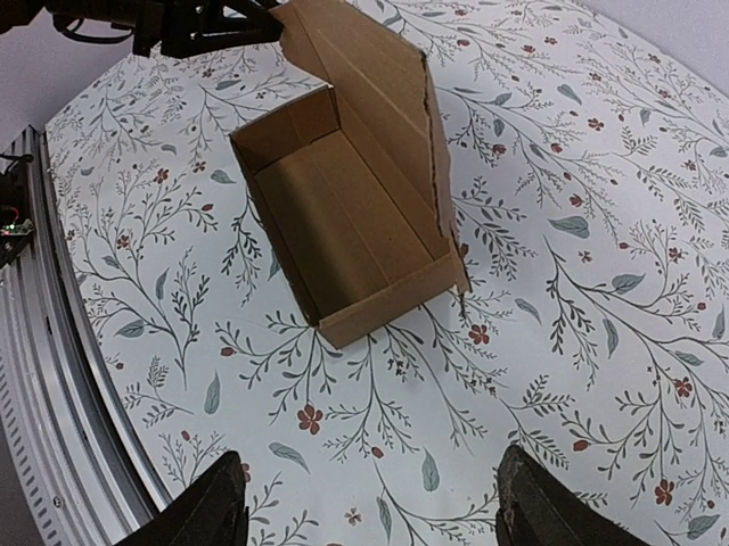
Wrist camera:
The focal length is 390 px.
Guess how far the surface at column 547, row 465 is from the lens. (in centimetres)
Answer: approx. 20.4 centimetres
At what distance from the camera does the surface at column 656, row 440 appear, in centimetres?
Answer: approx. 19.5 centimetres
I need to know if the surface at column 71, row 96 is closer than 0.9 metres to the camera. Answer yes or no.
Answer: yes
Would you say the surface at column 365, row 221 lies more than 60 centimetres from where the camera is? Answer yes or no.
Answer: no
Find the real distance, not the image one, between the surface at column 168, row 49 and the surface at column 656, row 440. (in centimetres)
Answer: approx. 43.6 centimetres
